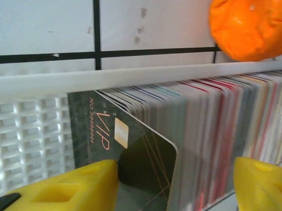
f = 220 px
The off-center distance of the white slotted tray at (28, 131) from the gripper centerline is 3.1 in to the left.
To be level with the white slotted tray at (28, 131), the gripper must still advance 1.0 in.
